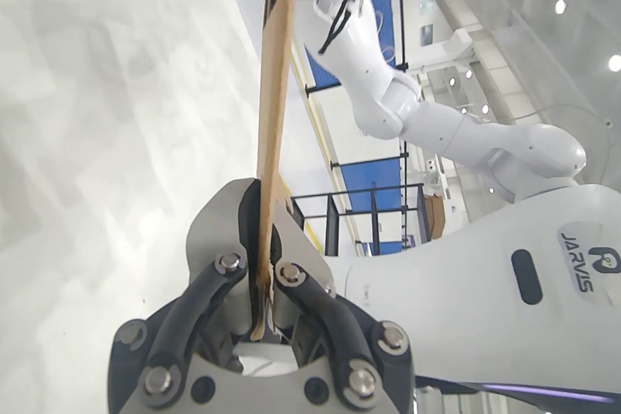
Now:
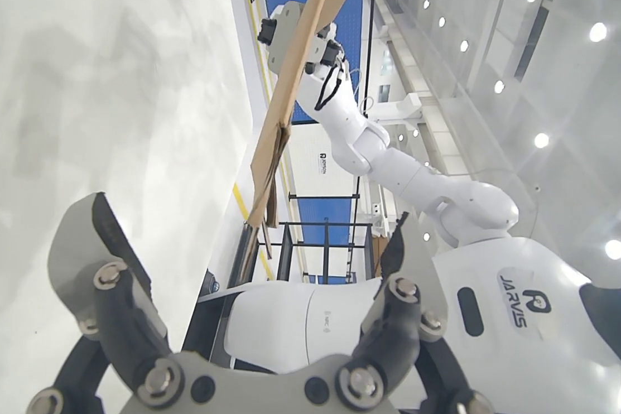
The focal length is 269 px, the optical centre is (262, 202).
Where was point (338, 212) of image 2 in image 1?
[387, 175]
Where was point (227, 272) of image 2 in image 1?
hidden
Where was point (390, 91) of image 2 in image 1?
[434, 31]
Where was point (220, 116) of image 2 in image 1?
[231, 97]
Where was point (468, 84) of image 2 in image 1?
[524, 9]
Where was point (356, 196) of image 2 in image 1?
[405, 155]
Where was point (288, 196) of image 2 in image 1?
[330, 165]
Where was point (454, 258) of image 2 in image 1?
[508, 216]
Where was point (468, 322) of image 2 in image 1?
[524, 288]
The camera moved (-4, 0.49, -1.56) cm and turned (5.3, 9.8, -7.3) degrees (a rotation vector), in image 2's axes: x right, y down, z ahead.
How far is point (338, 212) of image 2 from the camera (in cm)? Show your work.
In image 1: (387, 175)
Lens distortion: small
Corrected for the turn = (387, 175) rotated by (-5.3, -9.8, 7.3) degrees = (335, 213)
Parallax in x = 335 - 338 = -3 px, too small to triangulate
Estimated depth ≈ 400.3 cm
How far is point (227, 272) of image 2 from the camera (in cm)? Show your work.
In image 1: hidden, so can't triangulate
Estimated depth ≈ 208.5 cm
